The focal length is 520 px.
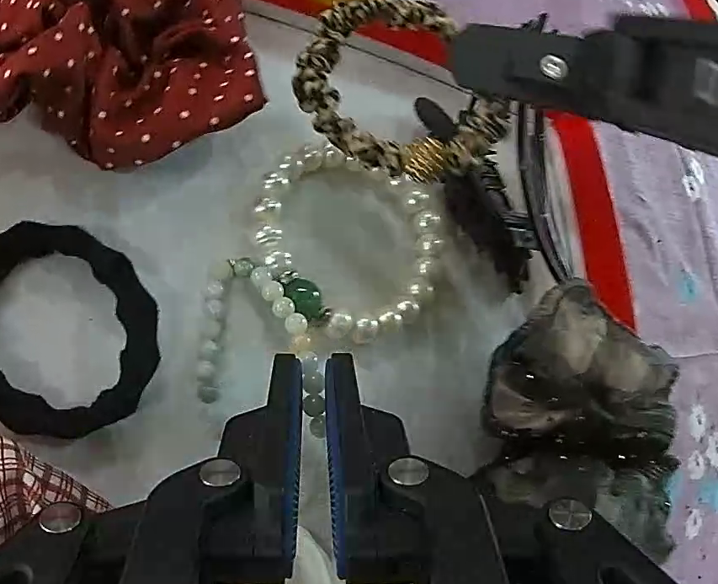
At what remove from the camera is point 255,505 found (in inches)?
2.95

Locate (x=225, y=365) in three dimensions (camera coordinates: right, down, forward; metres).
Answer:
(-0.036, 0.020, 0.137)

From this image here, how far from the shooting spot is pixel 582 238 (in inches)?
8.90

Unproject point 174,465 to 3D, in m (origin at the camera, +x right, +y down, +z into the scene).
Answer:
(-0.047, 0.046, 0.123)

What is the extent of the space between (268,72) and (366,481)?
145 mm

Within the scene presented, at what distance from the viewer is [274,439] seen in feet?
0.29

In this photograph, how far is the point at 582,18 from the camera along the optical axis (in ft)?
1.09

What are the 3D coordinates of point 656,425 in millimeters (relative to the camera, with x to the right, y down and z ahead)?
(111, 52, 166)

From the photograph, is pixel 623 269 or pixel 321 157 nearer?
pixel 321 157

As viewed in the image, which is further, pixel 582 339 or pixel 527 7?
pixel 527 7

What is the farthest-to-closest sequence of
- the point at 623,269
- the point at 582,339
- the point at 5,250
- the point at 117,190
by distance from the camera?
the point at 623,269, the point at 582,339, the point at 117,190, the point at 5,250

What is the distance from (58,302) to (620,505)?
16.5 cm

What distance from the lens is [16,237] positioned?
0.11m

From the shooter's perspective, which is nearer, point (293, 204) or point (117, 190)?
point (117, 190)

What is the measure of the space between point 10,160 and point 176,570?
0.12 metres

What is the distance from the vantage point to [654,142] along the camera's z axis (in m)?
0.32

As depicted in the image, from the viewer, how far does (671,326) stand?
0.860 feet

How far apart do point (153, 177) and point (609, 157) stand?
0.851 feet

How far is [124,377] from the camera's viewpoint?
4.54 inches

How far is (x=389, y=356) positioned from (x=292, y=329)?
35 mm

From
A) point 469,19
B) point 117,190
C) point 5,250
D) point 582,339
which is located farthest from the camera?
point 469,19

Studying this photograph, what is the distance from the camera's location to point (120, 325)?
0.13m

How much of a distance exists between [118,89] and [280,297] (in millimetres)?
73
